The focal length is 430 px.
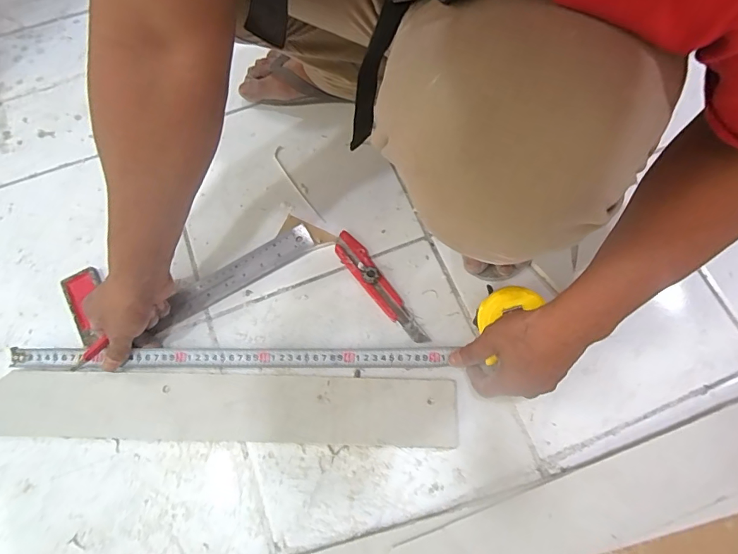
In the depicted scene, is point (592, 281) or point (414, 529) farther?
point (414, 529)

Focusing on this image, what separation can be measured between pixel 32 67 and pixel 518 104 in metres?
0.803

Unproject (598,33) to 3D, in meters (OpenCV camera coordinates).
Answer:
(0.102, -0.107, 0.188)

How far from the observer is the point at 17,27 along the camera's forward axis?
697 mm

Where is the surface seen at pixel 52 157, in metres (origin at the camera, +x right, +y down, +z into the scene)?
(-0.451, -0.171, 0.615)

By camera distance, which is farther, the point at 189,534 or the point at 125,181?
the point at 189,534

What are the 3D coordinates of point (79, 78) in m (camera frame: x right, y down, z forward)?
(-0.445, -0.305, 0.665)

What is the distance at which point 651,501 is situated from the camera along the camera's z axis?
41.7 centimetres

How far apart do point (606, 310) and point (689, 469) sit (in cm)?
20.7

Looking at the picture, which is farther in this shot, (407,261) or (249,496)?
(407,261)

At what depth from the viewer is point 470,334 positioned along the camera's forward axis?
0.515 metres

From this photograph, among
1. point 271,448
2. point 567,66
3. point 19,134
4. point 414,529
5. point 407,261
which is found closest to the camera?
point 567,66

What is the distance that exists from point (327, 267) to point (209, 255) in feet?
0.504

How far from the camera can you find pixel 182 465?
47.4 cm

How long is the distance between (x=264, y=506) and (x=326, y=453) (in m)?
0.083

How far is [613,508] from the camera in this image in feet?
1.361

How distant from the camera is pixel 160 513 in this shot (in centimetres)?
45.7

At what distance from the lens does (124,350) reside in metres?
0.486

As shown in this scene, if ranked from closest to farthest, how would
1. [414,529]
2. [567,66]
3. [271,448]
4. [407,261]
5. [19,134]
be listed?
[567,66] < [414,529] < [271,448] < [407,261] < [19,134]

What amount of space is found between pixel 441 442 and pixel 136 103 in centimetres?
42.4

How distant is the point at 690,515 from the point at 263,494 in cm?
43.1

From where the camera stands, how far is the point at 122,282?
0.425 meters

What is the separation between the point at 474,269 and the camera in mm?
528
